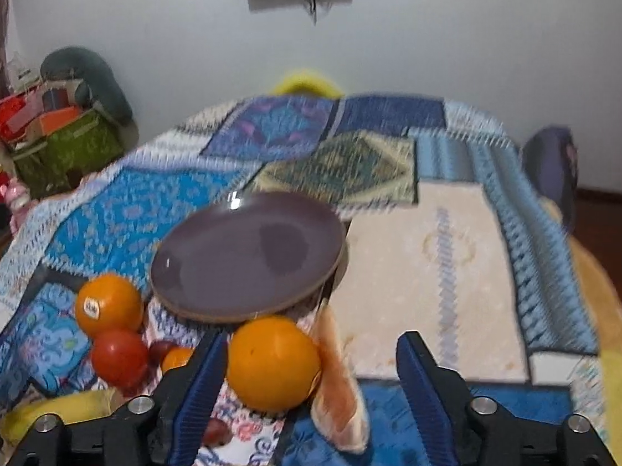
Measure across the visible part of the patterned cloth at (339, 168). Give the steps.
Real size ≈ 23.1 cm
Edges: (260, 171), (414, 167)
Size in pixels = √((414 − 260)² + (171 − 167)²) = 154 px
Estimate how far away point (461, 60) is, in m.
1.097
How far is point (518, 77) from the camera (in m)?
1.069
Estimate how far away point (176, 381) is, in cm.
8.2
